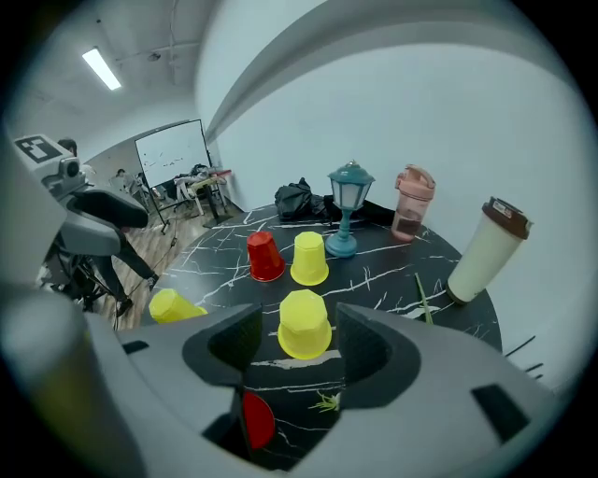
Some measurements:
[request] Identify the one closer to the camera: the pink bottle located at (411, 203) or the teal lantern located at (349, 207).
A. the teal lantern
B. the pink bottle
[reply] A
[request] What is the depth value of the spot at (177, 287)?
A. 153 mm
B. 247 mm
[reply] B
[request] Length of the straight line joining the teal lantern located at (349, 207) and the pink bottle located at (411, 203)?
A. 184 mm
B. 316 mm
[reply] A
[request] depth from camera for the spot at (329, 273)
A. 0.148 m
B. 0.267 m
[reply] B
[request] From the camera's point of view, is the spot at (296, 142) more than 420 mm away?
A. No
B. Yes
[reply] B
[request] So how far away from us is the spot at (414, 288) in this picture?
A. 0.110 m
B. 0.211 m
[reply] B
